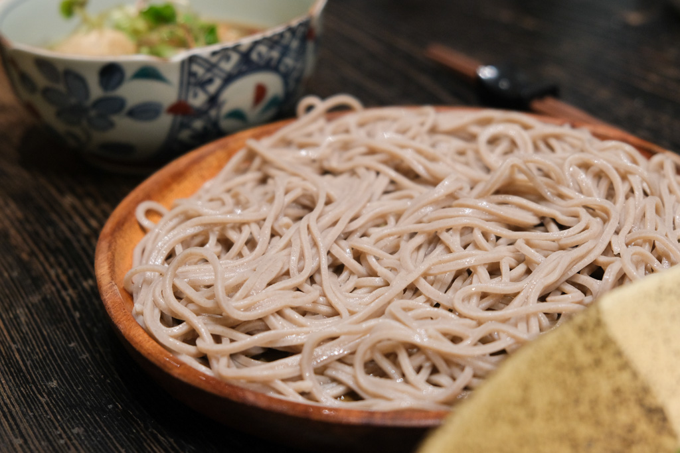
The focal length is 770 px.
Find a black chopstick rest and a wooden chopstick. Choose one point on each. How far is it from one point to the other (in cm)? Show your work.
Black chopstick rest: pixel (509, 87), depth ≈ 36.7 cm
Wooden chopstick: pixel (471, 77), depth ≈ 39.4 cm
Offset across the image ≈ 1.7 cm
Depth offset = 39.4 - 36.7 = 2.7 cm
Total distance = √(offset across the image² + depth offset²) = √(1.7² + 2.7²) = 3.2 cm
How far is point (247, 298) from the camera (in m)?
0.248
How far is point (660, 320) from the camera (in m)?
0.203
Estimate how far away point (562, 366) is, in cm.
20.1
